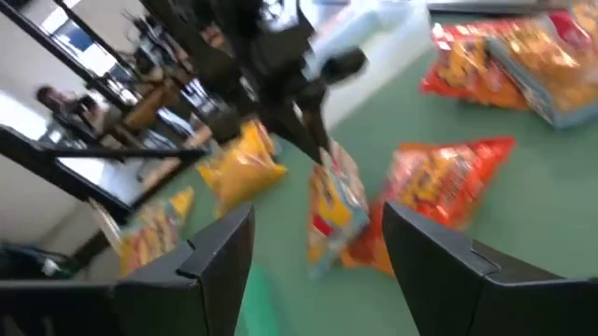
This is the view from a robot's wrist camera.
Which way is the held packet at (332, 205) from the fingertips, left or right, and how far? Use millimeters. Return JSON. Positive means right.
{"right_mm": 20}

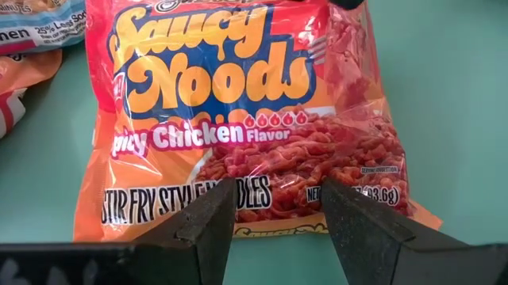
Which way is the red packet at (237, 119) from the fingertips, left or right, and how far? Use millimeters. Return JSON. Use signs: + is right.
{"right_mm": -17}

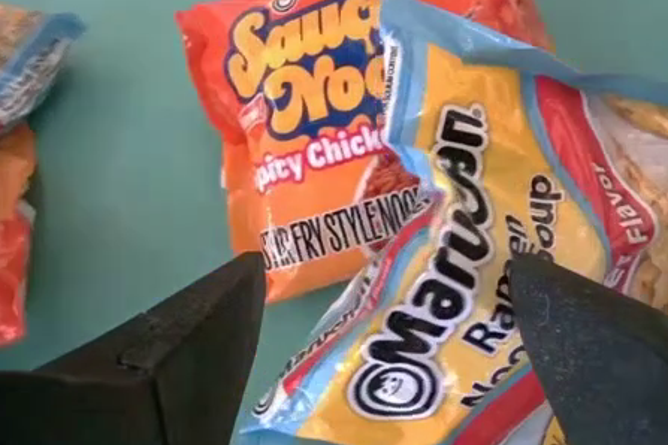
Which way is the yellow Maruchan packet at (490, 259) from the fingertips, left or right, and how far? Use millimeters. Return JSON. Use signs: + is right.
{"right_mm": 25}

